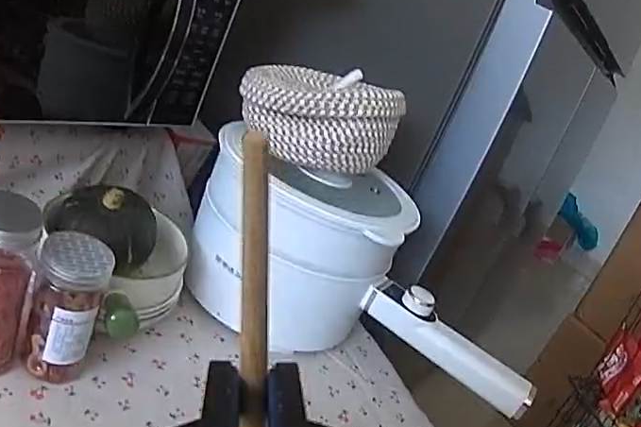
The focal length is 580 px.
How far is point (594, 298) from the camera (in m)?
1.089
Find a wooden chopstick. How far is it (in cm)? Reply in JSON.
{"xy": [258, 363], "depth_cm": 12.1}
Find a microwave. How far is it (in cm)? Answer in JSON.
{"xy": [79, 4], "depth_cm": 55.0}
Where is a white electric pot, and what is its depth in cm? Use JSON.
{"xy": [336, 230], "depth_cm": 53.5}
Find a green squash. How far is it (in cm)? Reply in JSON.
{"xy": [111, 213], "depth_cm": 52.9}
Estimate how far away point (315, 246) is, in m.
0.544
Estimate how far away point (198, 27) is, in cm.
66.6
